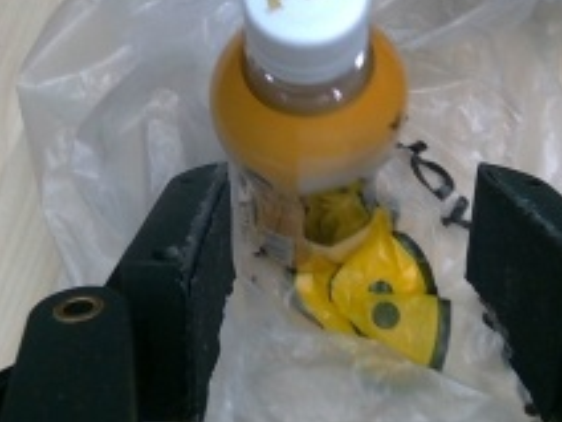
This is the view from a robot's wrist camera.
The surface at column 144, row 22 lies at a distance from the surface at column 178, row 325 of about 8 inches.
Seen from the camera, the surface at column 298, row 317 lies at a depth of 10 inches.
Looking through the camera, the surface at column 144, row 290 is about 3 inches away.
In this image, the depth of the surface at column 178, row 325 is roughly 3 inches.
